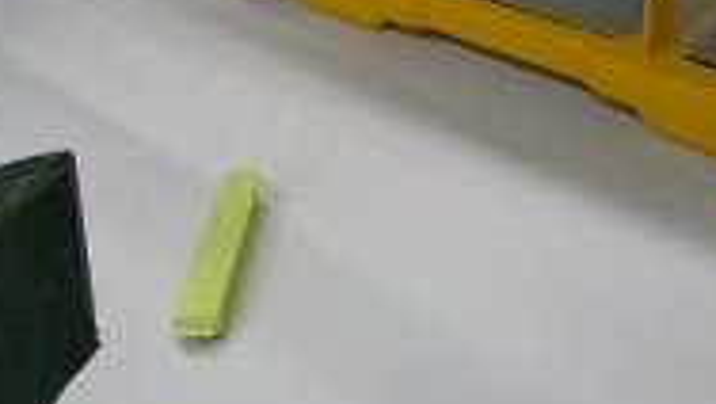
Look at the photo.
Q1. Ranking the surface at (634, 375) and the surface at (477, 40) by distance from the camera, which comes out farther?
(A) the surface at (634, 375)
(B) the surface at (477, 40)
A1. (B)

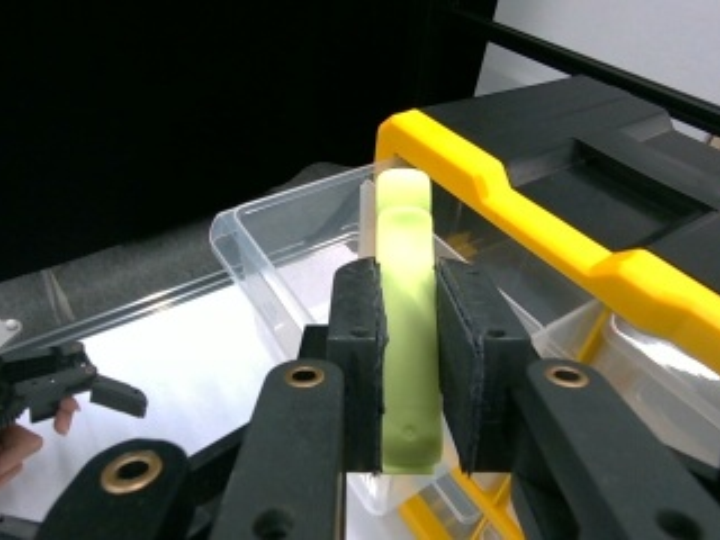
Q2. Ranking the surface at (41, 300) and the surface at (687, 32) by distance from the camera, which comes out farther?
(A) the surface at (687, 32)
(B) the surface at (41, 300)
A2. (B)

